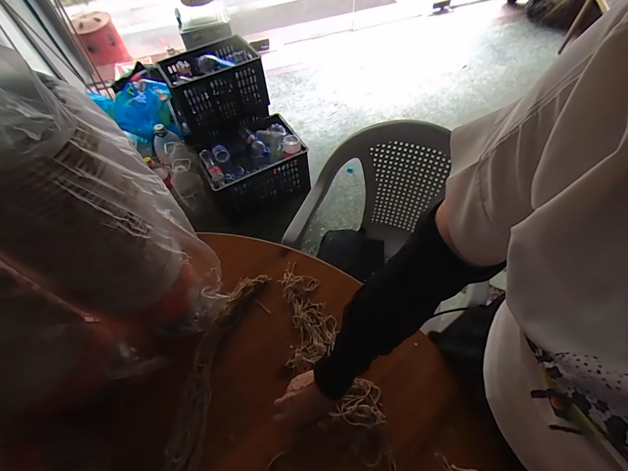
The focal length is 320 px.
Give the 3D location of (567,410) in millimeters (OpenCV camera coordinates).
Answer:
(205, 142, 262)

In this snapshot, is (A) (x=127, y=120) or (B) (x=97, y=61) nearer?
(A) (x=127, y=120)

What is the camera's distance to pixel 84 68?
216.2 centimetres

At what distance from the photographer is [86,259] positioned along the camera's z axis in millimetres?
394

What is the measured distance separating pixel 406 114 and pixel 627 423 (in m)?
2.157

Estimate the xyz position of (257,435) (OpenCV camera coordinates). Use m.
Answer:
(-0.094, 0.330, 0.534)

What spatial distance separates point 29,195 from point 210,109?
1401 millimetres

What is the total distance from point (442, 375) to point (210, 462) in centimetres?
40.6

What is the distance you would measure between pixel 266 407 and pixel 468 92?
2.353 meters

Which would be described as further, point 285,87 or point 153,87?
point 285,87

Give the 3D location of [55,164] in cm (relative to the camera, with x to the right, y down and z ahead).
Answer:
(-25.0, -6.8, 31.2)

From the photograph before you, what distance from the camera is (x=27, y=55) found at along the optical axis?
1746mm

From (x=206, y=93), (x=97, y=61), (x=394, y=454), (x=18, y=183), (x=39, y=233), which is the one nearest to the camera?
(x=18, y=183)

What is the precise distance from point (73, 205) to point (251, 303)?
36.7cm

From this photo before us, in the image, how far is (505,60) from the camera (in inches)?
90.81

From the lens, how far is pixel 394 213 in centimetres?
110.2

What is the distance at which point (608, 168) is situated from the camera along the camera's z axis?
0.540 ft

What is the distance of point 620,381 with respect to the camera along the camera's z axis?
0.183 metres

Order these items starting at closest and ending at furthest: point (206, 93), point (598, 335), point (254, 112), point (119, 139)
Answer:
point (598, 335) → point (119, 139) → point (206, 93) → point (254, 112)

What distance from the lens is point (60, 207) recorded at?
335 millimetres

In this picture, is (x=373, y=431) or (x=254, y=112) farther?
(x=254, y=112)

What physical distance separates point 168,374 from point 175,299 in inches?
5.15

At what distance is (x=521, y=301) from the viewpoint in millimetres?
233
